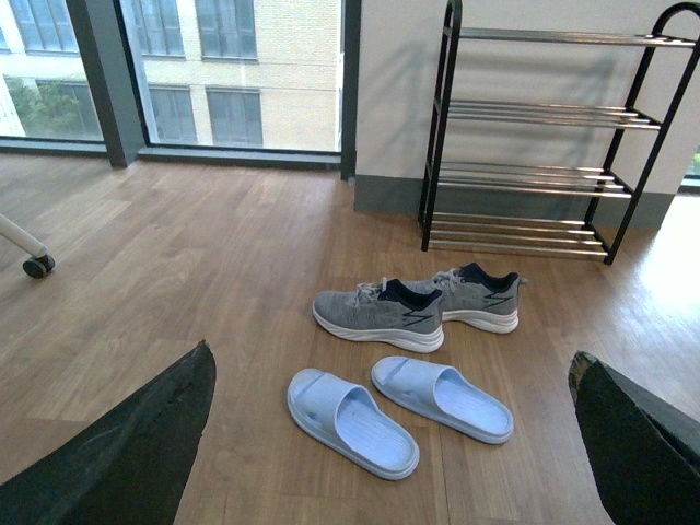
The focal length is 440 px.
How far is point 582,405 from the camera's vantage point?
92 millimetres

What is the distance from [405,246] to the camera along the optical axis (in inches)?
45.15

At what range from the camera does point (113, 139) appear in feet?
5.449

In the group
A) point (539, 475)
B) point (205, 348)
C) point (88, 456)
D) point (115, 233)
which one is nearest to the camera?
point (88, 456)

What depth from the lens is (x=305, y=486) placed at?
589mm

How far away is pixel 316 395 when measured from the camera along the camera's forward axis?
67.2cm

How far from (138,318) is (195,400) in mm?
881

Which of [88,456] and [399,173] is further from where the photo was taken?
[399,173]

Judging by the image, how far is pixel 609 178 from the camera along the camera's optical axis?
3.844ft

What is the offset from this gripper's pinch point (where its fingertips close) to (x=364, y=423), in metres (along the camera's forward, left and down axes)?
(0.564, -0.014, 0.215)

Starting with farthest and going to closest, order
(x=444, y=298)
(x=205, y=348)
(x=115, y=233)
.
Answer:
(x=115, y=233) → (x=444, y=298) → (x=205, y=348)

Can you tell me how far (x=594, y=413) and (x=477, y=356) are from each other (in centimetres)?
74.6

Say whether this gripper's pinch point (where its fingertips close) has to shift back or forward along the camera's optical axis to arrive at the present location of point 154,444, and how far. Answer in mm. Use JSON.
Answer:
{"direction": "back", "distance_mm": 27}

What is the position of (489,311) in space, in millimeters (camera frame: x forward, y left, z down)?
(869, -278, 84)

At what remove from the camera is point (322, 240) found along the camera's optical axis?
1170mm

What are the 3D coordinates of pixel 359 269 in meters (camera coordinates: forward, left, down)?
(1.043, -0.023, 0.002)

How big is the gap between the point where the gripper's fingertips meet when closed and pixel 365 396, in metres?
0.611

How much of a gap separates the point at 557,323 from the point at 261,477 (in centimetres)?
63.4

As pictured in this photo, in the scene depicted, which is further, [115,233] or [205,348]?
[115,233]

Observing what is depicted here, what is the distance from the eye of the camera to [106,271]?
1.020 metres

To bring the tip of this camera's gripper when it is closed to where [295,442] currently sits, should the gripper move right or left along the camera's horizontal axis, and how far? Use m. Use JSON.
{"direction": "left", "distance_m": 0.089}

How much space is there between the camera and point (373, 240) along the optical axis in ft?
3.855

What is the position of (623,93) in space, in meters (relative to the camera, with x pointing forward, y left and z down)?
(1.083, -0.687, -0.440)

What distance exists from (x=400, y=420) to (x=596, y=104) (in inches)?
37.47

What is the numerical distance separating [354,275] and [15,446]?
2.228ft

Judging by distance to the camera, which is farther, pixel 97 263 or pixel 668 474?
pixel 97 263

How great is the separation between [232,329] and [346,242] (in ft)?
1.409
